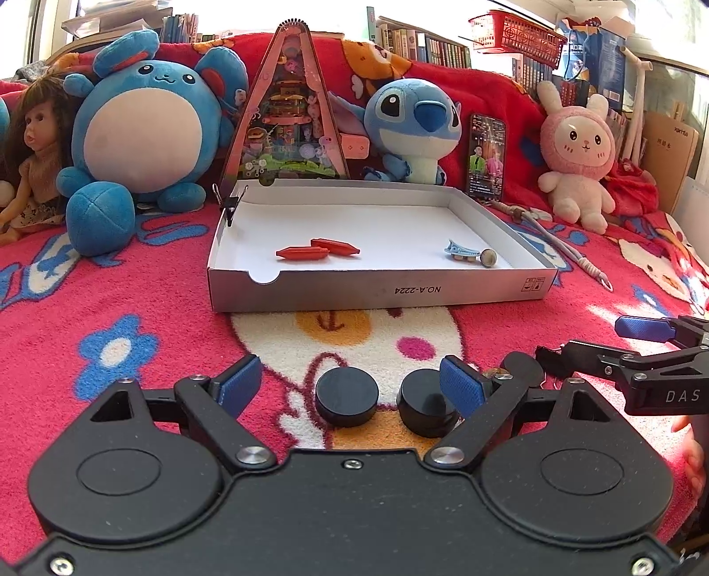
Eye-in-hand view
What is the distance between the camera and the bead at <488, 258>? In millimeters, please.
Roughly 319mm from the viewpoint.

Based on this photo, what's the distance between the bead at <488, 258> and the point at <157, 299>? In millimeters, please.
My estimate is 305mm.

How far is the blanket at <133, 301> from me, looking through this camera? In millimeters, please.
The depth is 210mm.

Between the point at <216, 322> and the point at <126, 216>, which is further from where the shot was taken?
The point at <126, 216> is more distant.

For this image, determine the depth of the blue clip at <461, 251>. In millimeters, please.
Roughly 324mm from the viewpoint.

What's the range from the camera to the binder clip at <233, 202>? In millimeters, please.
Close to 299mm.

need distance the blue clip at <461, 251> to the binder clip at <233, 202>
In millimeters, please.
That's roughly 232mm.

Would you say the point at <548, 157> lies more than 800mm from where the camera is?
No.

